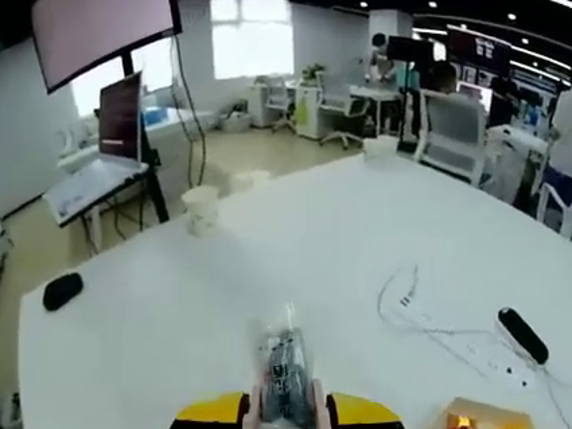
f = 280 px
(1) What's the distance from my viewpoint to point column 197, row 145 in mm? Leave out the unit.
Solution: 4072
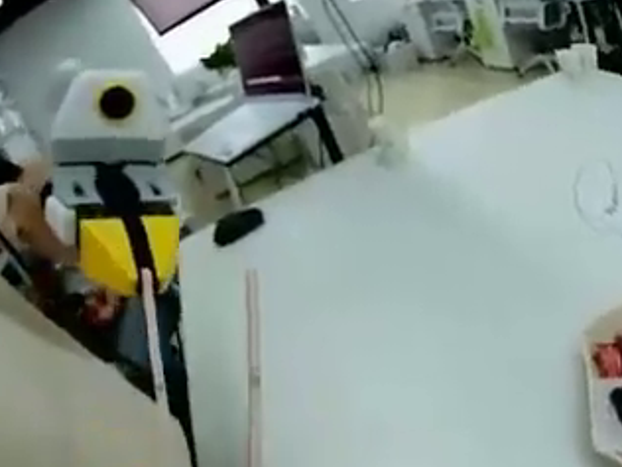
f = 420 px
(2) What's the distance from my viewpoint to point column 264, row 316 in mm? Leave out the unit.
Solution: 533
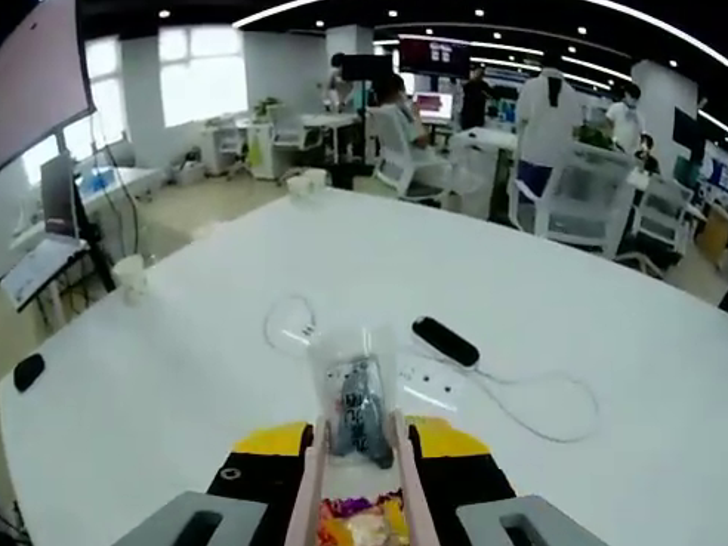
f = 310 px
(3) What's the distance from my viewpoint to point column 199, row 204 in mm? Leave out the unit.
Solution: 3334
